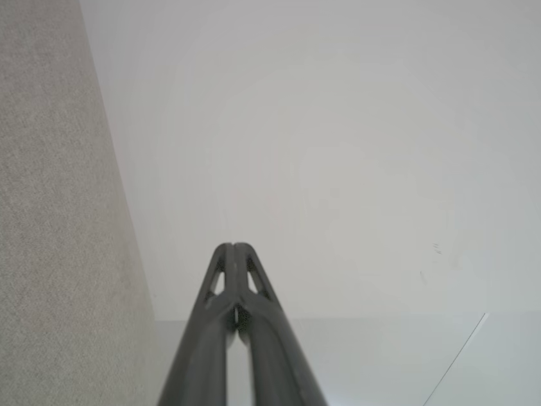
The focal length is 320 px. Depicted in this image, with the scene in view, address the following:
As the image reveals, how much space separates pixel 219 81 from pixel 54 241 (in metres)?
0.372

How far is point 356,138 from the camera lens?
577mm

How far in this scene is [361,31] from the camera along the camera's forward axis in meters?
0.480

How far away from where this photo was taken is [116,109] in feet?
1.698

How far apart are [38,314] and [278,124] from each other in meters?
0.447

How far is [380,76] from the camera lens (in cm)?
52.1

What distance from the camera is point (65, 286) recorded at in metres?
0.240

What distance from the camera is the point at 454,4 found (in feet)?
1.584

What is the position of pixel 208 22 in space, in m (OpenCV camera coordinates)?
(-0.092, -0.268, 0.462)

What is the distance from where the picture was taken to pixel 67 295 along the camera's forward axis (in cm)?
24.4

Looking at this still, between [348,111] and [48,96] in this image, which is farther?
[348,111]

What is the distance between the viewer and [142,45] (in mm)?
469

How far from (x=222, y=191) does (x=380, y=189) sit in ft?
1.004

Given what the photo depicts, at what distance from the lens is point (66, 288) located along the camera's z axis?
0.242 meters

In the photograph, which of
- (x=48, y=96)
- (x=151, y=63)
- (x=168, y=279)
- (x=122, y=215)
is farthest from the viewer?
(x=168, y=279)

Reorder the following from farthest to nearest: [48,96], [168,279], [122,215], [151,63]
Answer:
[168,279] > [151,63] > [122,215] > [48,96]

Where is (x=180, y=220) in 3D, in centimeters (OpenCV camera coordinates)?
(-19.3, 3.6, 66.2)

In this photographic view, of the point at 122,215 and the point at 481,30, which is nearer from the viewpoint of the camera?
the point at 122,215

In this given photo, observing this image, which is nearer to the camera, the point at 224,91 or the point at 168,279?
the point at 224,91

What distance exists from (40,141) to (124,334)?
258mm

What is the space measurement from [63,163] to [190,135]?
0.325 metres

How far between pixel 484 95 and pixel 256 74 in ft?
1.253

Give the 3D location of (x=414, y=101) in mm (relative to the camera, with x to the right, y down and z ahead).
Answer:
(238, -168, 552)
